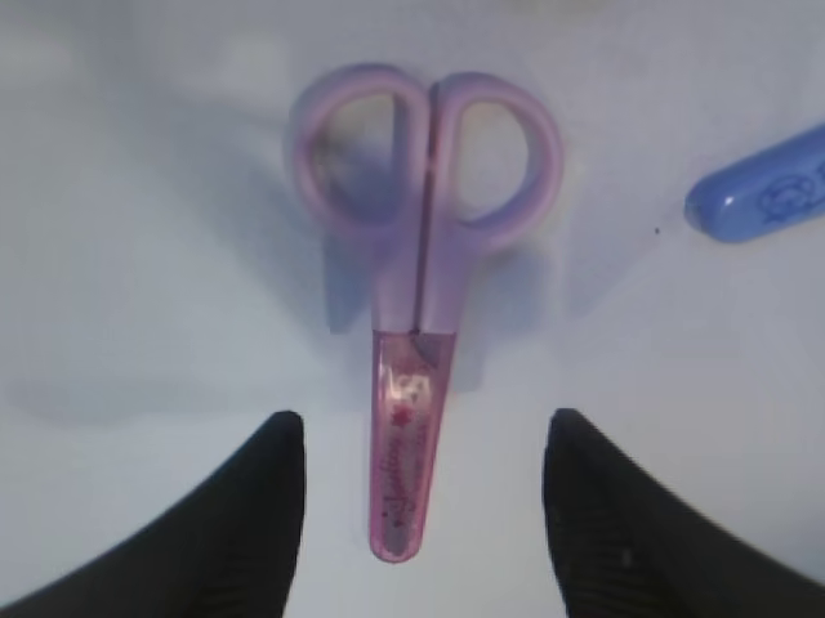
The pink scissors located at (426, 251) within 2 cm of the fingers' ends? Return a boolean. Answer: False
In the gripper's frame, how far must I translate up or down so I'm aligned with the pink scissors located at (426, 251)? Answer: Up: 3.5 cm
